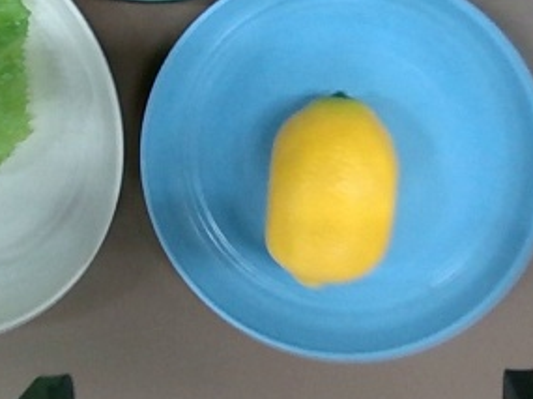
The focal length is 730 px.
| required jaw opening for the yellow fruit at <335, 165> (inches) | 2 |
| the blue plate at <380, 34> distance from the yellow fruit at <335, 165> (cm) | 7 |
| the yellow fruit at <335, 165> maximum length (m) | 0.08 |
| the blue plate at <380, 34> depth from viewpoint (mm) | 343 |
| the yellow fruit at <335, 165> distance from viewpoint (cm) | 31 |
